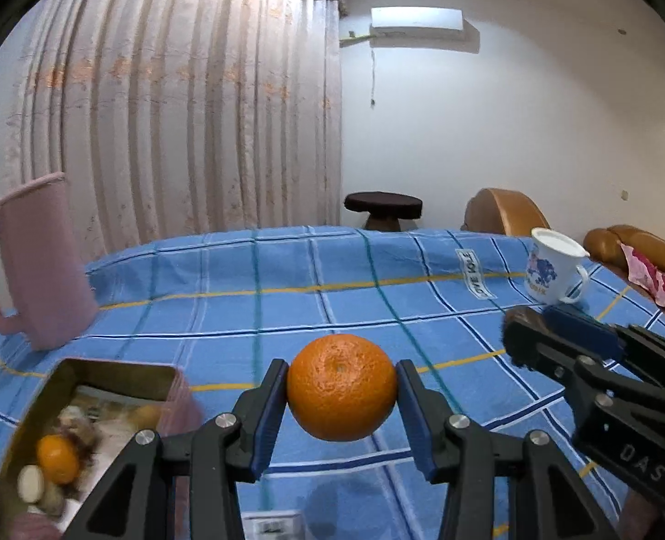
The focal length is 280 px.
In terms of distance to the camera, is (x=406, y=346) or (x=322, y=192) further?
(x=322, y=192)

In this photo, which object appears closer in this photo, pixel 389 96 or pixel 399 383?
pixel 399 383

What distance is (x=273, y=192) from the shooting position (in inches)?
67.64

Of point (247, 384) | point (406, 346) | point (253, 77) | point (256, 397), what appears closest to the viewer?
point (256, 397)

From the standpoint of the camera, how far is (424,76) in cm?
197.5

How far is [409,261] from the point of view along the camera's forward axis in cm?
38.5

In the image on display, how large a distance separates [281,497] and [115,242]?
3.513ft

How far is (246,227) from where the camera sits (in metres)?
1.46

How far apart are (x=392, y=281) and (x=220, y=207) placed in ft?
3.91

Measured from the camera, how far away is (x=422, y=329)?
0.29 metres

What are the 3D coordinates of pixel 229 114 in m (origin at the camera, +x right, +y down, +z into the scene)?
(-0.500, -0.765, 1.158)

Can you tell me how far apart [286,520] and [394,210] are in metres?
2.06

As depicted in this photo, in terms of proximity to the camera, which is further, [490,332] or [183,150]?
[183,150]

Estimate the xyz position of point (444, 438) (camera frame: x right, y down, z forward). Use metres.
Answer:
(0.032, 0.048, 0.067)

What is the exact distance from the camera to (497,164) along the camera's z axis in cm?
206.5

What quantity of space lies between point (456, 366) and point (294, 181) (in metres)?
1.91

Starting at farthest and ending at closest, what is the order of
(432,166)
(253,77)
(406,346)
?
(432,166)
(253,77)
(406,346)

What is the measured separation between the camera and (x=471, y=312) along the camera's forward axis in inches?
12.64

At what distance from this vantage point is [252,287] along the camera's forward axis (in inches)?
14.05

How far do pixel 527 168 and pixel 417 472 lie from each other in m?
2.69

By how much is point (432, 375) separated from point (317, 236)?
0.25 meters

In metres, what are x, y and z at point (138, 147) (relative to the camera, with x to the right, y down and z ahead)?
(-0.751, -0.492, 0.830)

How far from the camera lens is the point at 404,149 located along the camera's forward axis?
2.34 meters
